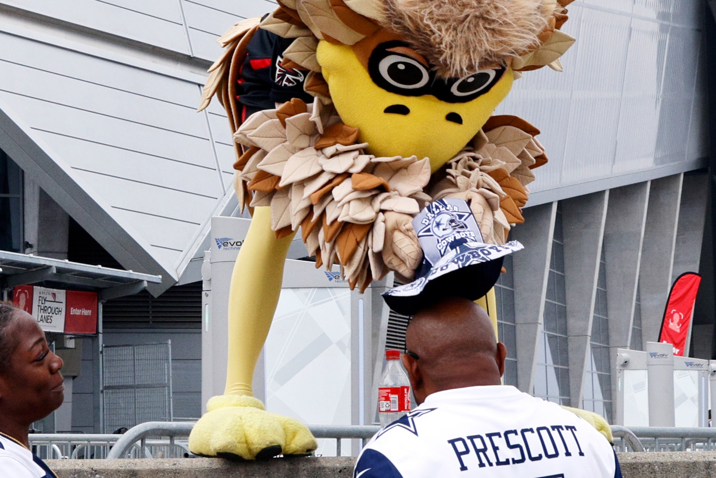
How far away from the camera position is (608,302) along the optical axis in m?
30.2

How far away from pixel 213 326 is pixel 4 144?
9519 millimetres

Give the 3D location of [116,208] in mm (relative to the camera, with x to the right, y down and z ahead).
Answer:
(-3446, -437, 15114)

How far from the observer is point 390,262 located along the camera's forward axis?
2579mm

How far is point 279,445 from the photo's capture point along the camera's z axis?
2882 mm

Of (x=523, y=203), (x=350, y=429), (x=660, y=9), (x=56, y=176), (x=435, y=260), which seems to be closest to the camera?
(x=435, y=260)

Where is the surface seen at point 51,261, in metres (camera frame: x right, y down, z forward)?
(-4.50, 0.32, 15.55)

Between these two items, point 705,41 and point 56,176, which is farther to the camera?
point 705,41

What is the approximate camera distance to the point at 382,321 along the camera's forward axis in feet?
50.9

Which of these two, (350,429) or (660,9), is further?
(660,9)

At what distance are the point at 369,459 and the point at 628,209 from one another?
95.8 ft

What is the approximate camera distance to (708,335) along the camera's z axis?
35.6 m

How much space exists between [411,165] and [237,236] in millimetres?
3816

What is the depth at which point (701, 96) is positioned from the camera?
108 feet

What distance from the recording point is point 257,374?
5938 mm

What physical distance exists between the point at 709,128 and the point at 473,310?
1311 inches

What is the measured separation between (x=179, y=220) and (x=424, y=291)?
45.7ft

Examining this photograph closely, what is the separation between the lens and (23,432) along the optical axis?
2.24 m

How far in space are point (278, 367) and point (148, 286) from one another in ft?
30.3

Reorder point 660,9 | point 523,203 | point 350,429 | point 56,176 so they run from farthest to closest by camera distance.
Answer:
point 660,9, point 56,176, point 350,429, point 523,203

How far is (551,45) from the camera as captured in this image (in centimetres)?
289

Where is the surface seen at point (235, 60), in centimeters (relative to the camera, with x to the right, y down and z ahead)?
(-38, -55, 327)

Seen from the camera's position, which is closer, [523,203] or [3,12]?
[523,203]
